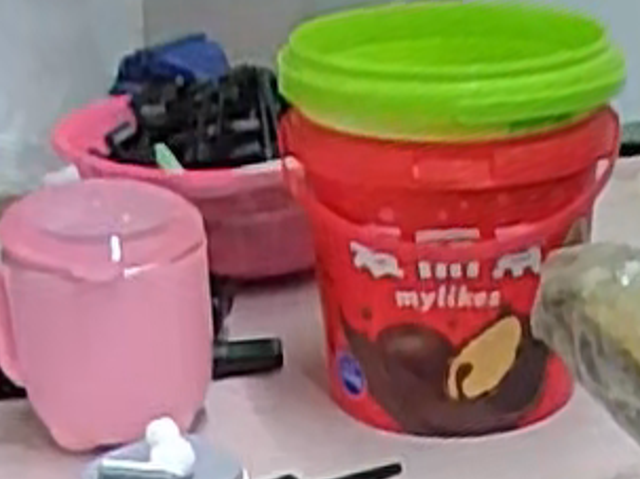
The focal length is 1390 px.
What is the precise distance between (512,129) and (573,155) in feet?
0.108

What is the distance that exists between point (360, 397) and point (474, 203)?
10.7 centimetres

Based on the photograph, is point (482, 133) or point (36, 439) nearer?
point (482, 133)

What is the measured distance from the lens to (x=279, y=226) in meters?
0.680

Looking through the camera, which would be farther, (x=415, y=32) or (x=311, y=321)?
(x=311, y=321)

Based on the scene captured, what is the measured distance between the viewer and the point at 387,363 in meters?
0.557

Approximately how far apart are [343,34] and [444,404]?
0.159 meters

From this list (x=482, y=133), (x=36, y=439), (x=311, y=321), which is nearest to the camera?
(x=482, y=133)

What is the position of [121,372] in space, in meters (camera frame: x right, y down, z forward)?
(-0.082, 0.055, 0.581)

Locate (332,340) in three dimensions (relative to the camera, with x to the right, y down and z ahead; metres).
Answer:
(0.005, 0.041, 0.562)

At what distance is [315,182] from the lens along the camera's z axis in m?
0.518

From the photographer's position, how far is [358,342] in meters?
0.557

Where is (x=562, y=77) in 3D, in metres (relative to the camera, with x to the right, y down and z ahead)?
(0.089, -0.060, 0.510)

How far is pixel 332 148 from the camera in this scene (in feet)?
1.687

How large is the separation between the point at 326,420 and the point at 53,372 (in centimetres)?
11.8

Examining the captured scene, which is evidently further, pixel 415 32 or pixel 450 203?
pixel 415 32

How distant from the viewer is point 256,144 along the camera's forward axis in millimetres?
698

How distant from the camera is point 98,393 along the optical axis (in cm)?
60.1

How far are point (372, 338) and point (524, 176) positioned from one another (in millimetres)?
93

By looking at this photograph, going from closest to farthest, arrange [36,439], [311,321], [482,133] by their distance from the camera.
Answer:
[482,133] → [36,439] → [311,321]

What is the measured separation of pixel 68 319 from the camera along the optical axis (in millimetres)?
554

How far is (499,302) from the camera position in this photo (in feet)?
1.736
